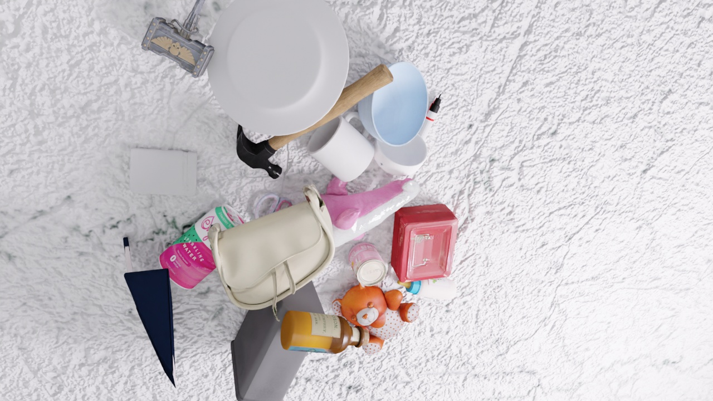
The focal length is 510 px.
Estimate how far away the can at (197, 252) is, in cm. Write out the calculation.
Opposite edges: (169, 277), (239, 215)
Real span ≈ 17.7 cm
Span in pixels = √((239 − 169)² + (277 − 215)²) = 94 px
Depth = focal length × real span ÷ span in pixels = 510 × 17.7 ÷ 94 = 96.0 cm
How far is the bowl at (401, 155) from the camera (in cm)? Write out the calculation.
Opposite edges: (374, 155), (427, 155)
Real span ≈ 10.3 cm
Span in pixels = 427 − 374 = 53 px
Depth = focal length × real span ÷ span in pixels = 510 × 10.3 ÷ 53 = 99.1 cm
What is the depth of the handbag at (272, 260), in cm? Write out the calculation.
Opposite edges: (218, 273), (332, 225)
Real span ≈ 21.4 cm
Span in pixels = √((332 − 218)² + (273 − 225)²) = 124 px
Depth = focal length × real span ÷ span in pixels = 510 × 21.4 ÷ 124 = 88.0 cm
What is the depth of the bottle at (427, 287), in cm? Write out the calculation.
Opposite edges: (406, 290), (456, 286)
Real span ≈ 11.6 cm
Span in pixels = √((456 − 406)² + (290 − 286)²) = 50 px
Depth = focal length × real span ÷ span in pixels = 510 × 11.6 ÷ 50 = 118.3 cm
